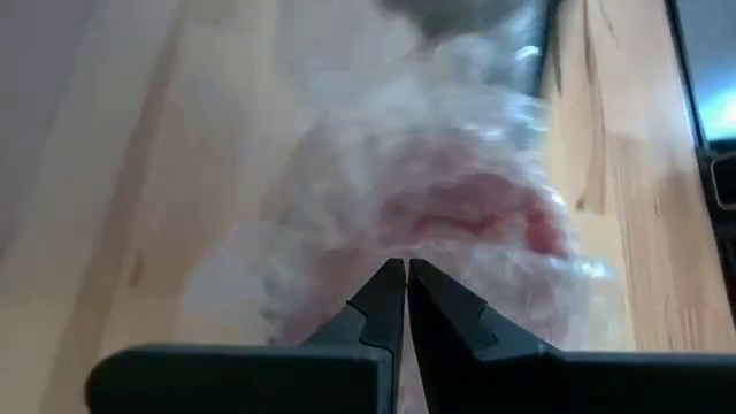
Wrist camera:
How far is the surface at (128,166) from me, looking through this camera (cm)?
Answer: 18.3 cm.
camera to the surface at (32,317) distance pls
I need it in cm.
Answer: 15.6 cm.
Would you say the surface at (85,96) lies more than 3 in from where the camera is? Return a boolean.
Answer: True
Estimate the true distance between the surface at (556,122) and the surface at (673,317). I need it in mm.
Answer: 162 mm.
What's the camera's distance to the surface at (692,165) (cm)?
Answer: 31.2 cm.
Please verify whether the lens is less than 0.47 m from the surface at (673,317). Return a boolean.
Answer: True
